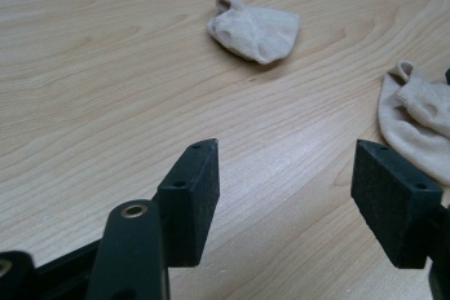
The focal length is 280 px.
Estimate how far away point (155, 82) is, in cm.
21.2
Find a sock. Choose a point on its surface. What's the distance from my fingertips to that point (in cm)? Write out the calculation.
Where the fingertips would meet: pixel (285, 161), depth ≈ 11.2 cm
Sock: pixel (255, 31), depth ≈ 23.7 cm
Ahead = object depth - fingertip depth = 23.7 - 11.2 = 12.5 cm
Right of the fingertips ≈ -1.3 cm
Down from the fingertips ≈ -10.2 cm
Total distance = sqrt(ahead^2 + right^2 + down^2) = sqrt(12.5^2 + (-1.3)^2 + (-10.2)^2) = 16.2 cm
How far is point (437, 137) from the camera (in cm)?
20.1
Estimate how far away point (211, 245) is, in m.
0.142
